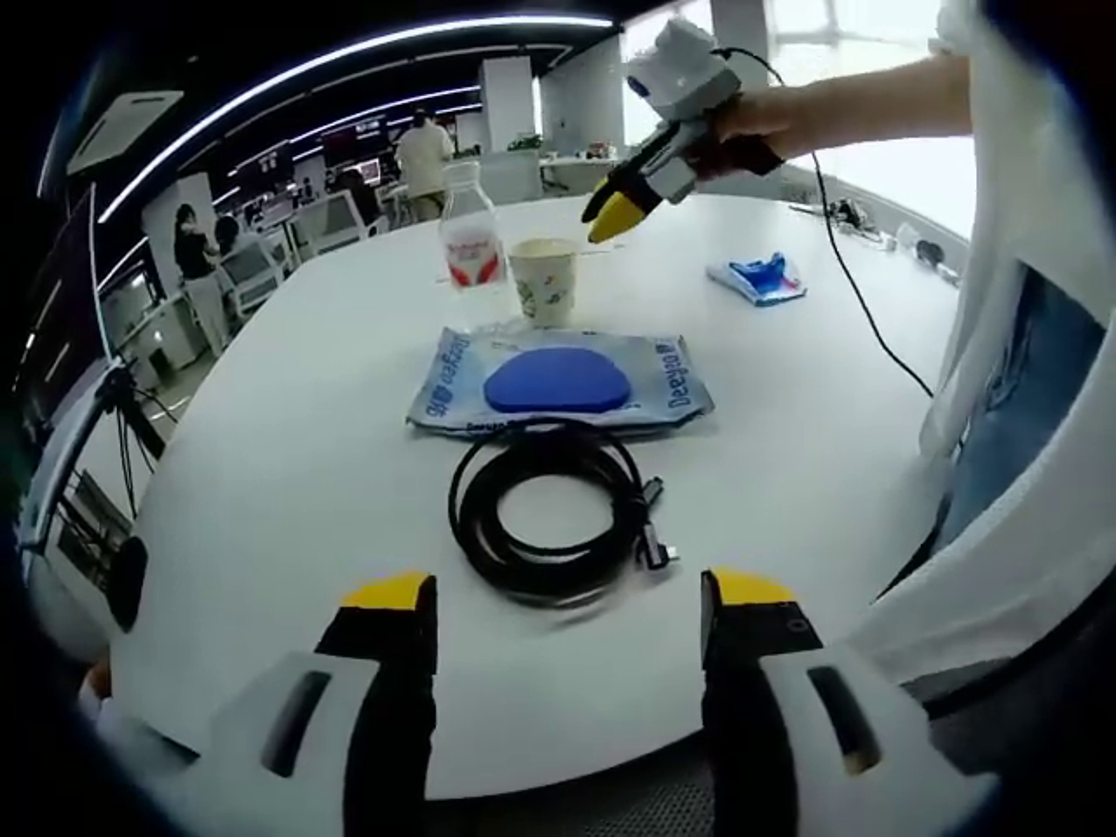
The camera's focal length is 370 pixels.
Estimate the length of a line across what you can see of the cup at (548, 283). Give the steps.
Real span: about 5.6 cm
Edge pixels: (515, 283), (574, 283)
Span in the image = 574 - 515 = 59 px
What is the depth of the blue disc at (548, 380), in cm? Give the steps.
Real span: about 11.0 cm
Edge pixels: (487, 380), (628, 380)
Span in the image = 628 - 487 = 141 px
Depth = focal length * real span / span in the image = 370 * 11.0 / 141 = 28.9 cm
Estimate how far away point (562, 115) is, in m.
4.695
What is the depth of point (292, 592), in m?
0.163
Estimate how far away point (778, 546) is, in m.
0.178
